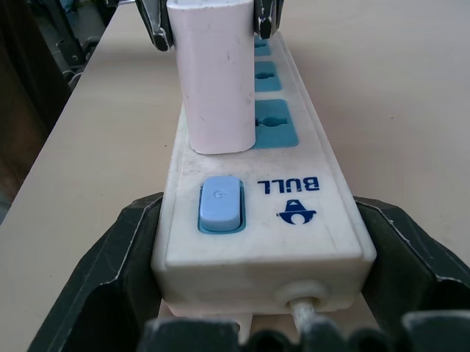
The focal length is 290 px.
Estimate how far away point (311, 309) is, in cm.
7.2
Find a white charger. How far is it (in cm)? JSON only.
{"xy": [217, 72], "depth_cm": 8.0}
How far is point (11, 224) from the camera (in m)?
0.126
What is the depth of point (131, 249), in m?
0.063
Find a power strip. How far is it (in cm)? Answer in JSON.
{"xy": [258, 214], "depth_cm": 7.9}
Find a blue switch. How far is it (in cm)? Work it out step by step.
Location: (220, 203)
Edges: (200, 203), (240, 203)
Apparent span = 240 - 200 = 40 px
True span ≈ 1.1 cm
Depth = focal length · true span / apparent span = 290 · 1.1 / 40 = 8.0 cm
